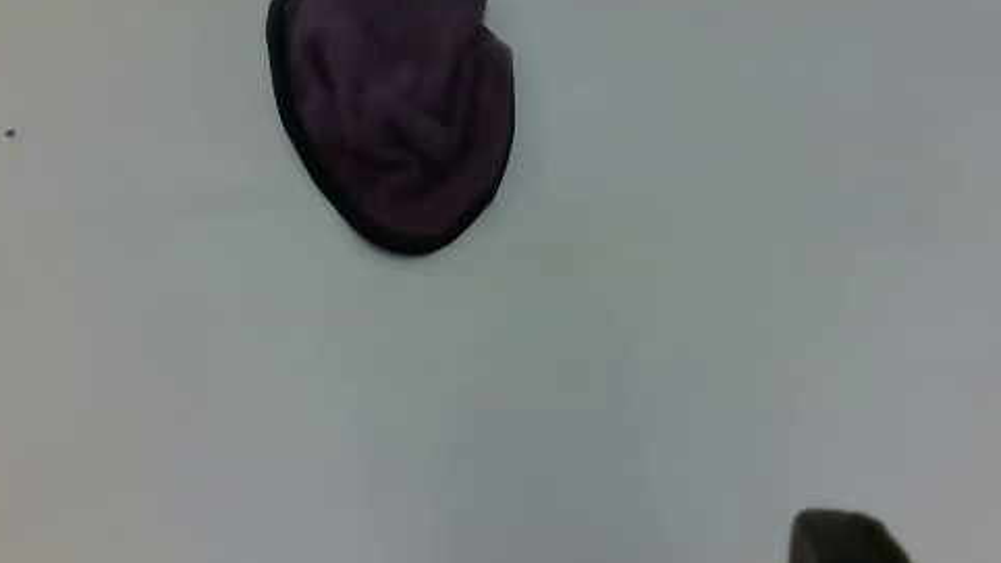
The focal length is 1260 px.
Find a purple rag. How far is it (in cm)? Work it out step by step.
Location: (393, 104)
Opposite edges: (269, 40), (509, 150)
Apparent span = √((509 - 269)² + (150 - 40)²) = 264 px
True span ≈ 13.1 cm
Distance = focal length · true span / apparent span = 1260 · 13.1 / 264 = 62.5 cm
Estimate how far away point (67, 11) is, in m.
0.618
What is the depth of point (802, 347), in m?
0.547
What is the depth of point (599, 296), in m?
0.554
